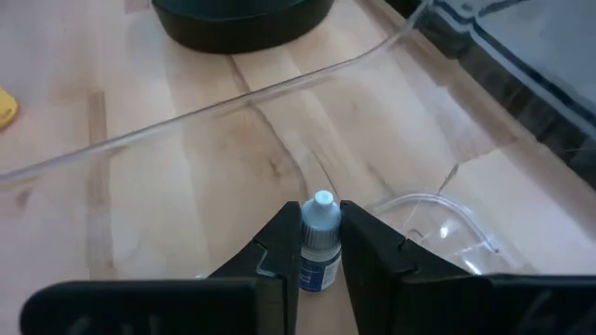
[request] Distance, point (x=485, y=211) to point (x=371, y=271)? (Unit: meters)
[reply] Roughly 0.103 m in a straight line.
[request] I'm wondering how far point (x=162, y=226) is from point (x=150, y=183). (Unit: meters)
[reply] Somewhere around 0.029 m.
[request] Where along the depth axis is point (x=371, y=271), counting from the camera? (Unit: meters)
[reply] Somewhere near 0.072 m.
[request] Can you tell how far point (x=150, y=183) is from the camera? (Unit: meters)
[reply] It's about 0.167 m away.
[request] Figure out whether point (x=360, y=147) or point (x=485, y=211) is nearer the camera.
[reply] Going with point (x=485, y=211).
[request] From the camera, how far is point (x=162, y=226)? (Unit: meters)
[reply] 0.153 m.
[request] How far does the camera sit from point (x=39, y=265)? (Unit: meters)
[reply] It's 0.146 m away.
[request] In this picture, how far from the camera is point (x=266, y=213)? (Unit: meters)
[reply] That's 0.153 m.
